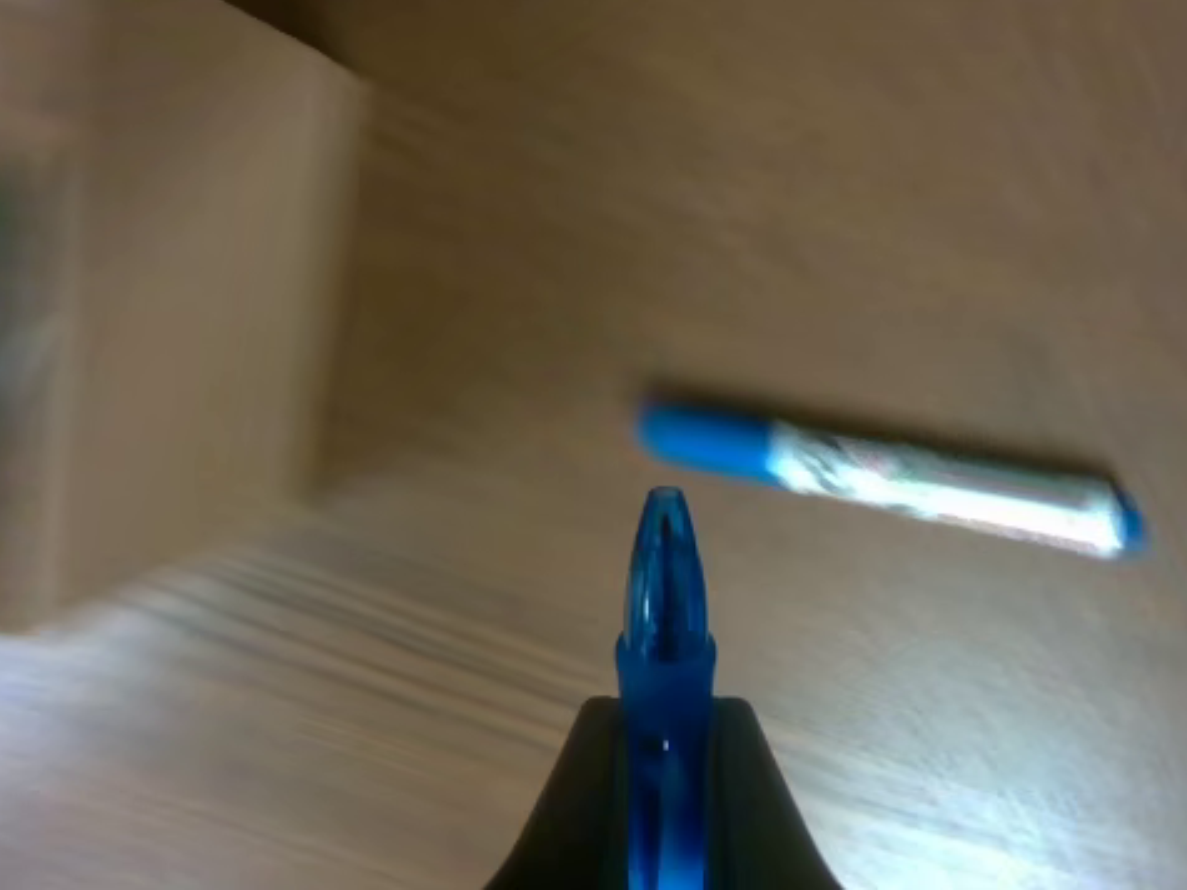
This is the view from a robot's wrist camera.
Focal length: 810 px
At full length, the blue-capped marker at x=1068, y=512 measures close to 146 mm.
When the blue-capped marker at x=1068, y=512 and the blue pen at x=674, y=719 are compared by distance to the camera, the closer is the blue pen.
